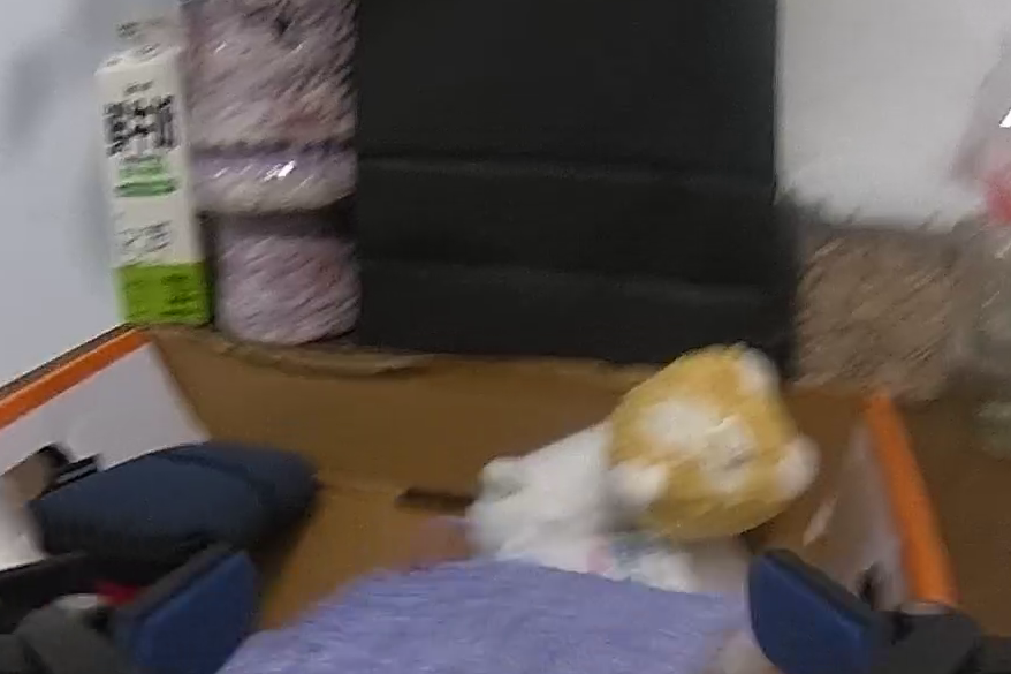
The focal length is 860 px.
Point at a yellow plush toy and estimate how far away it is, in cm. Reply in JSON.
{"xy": [709, 456], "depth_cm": 23.1}
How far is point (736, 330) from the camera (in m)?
0.473
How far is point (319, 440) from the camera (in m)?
0.385
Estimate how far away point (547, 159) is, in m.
0.483
